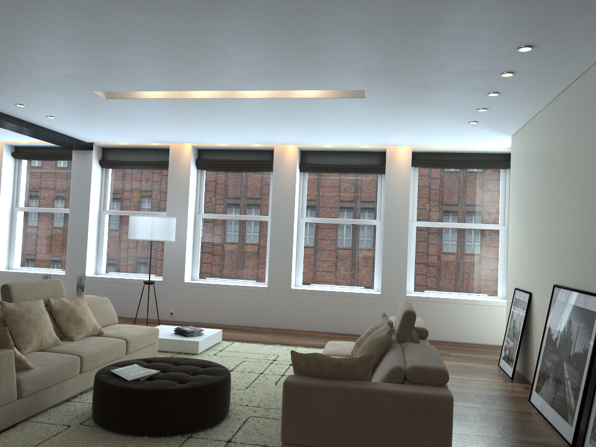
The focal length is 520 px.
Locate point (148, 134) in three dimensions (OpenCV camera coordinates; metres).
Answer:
(-2.32, -1.38, 8.03)

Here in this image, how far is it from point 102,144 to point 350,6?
22.5 ft

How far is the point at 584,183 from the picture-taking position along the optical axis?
14.2 feet

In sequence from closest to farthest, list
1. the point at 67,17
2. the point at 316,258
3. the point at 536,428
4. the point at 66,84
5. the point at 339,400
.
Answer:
the point at 339,400 → the point at 67,17 → the point at 536,428 → the point at 66,84 → the point at 316,258

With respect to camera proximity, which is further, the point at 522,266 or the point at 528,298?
the point at 522,266

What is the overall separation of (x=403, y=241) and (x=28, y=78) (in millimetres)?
5562

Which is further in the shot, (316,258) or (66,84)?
(316,258)

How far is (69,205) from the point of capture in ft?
30.1

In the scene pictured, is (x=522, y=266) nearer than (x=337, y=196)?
Yes

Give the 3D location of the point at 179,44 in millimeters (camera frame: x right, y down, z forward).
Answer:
(-967, -1461, 4212)

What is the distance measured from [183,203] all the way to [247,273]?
5.34ft

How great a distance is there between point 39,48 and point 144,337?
3.02 meters

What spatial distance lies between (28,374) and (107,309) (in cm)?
212

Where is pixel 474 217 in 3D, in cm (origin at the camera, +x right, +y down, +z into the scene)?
(286, -9, 834)

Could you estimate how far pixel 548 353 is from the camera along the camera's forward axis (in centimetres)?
471

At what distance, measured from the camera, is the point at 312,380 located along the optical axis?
3.14 metres

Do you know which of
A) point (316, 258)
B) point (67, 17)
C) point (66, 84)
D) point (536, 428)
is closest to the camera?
point (67, 17)

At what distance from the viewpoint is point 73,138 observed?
28.1 feet

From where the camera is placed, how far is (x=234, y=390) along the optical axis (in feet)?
15.8

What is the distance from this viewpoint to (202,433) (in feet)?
12.2

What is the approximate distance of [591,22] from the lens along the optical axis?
137 inches

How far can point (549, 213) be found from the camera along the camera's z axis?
5254mm

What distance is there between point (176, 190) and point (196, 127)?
1.80 meters
